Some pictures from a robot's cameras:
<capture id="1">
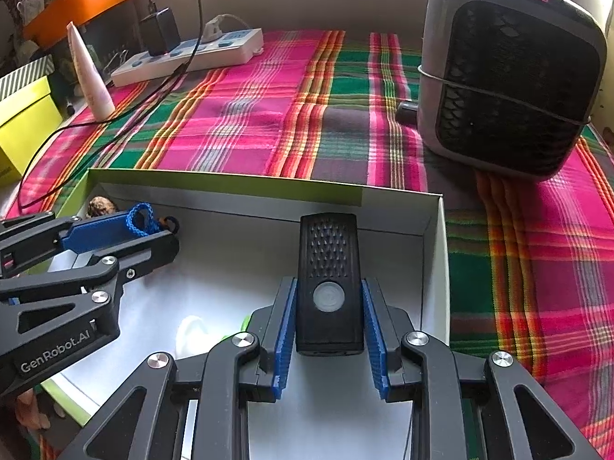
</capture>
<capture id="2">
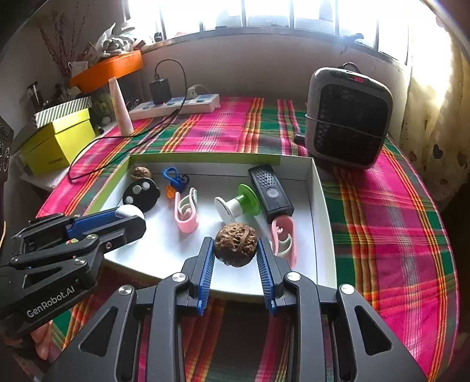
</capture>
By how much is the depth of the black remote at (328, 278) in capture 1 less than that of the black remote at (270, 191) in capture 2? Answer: 60 millimeters
